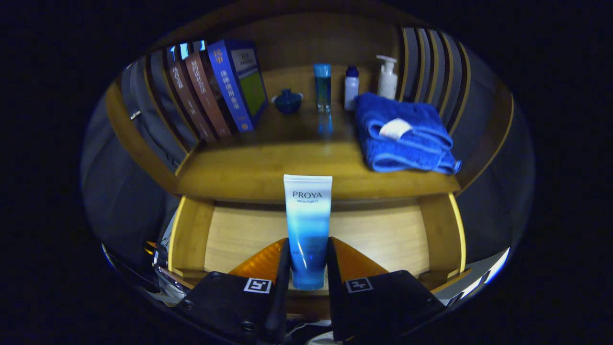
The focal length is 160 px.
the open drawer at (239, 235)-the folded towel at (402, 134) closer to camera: The folded towel.
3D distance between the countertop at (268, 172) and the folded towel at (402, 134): 21.7 centimeters.
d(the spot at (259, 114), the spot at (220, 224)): 32.8 centimeters.
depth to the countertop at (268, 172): 24.4 centimeters.
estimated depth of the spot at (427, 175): 20.7 centimeters.
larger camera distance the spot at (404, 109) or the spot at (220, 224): The spot at (220, 224).
